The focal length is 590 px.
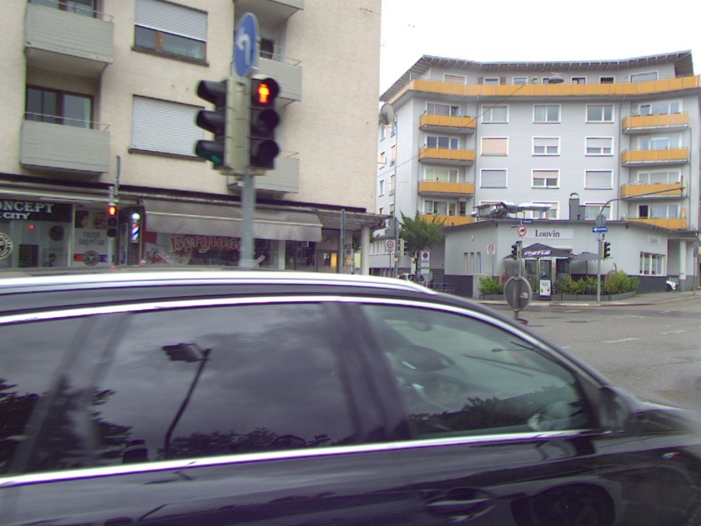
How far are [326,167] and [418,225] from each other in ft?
69.6

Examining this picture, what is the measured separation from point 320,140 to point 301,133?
78 centimetres

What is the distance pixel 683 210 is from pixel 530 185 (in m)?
12.6

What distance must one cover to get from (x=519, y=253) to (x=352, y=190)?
18654 mm

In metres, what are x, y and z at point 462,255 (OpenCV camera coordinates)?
(7.89, -0.50, 41.62)

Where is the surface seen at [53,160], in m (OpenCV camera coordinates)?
(-7.59, -2.53, 15.37)

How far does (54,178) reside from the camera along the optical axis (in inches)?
655

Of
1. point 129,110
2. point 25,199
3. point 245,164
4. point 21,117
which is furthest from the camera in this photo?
point 129,110

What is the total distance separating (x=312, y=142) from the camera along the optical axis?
67.7 ft

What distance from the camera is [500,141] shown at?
173 feet

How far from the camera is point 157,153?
1777cm

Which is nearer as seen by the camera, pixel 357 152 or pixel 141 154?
pixel 141 154

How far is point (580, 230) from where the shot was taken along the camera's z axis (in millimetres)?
35841

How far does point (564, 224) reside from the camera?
118ft

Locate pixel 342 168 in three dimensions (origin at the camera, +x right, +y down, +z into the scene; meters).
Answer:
(-0.28, -3.24, 21.29)

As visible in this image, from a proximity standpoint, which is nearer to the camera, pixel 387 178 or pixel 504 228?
pixel 504 228

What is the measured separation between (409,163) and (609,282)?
2251 centimetres

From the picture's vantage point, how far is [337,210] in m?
21.2

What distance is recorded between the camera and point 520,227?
32558mm

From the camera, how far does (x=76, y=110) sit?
1758 cm

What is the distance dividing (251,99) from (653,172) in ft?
171

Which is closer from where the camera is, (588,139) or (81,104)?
(81,104)

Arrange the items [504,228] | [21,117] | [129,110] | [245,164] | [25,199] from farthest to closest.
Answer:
[504,228] > [129,110] > [25,199] > [21,117] > [245,164]
